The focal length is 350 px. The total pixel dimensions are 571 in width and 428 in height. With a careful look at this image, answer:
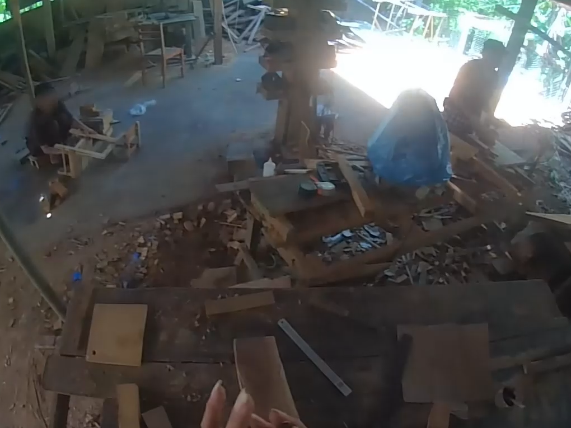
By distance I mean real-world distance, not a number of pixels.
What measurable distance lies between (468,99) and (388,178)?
130.6 centimetres

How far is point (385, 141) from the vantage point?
1368 millimetres

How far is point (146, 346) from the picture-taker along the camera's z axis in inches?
36.86

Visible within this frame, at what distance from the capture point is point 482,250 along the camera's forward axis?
234.5cm

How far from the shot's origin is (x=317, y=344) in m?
1.00

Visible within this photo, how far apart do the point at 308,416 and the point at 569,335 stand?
1231 mm

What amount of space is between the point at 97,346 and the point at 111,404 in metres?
0.21

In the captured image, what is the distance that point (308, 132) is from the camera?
2768mm

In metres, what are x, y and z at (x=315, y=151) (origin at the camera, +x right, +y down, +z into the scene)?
(0.240, -0.514, 2.782)

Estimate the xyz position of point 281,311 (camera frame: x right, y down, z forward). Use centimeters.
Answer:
(-1.4, 31.7, 109.3)

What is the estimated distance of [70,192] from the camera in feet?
8.11

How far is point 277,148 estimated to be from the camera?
3.01m

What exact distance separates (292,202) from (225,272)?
33.97 inches

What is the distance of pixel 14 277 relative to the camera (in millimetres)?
1807

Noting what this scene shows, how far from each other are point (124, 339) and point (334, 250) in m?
1.51

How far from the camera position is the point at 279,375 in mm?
873

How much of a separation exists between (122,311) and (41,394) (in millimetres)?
1031

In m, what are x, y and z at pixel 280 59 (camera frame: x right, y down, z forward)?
(-0.046, -1.259, 2.600)
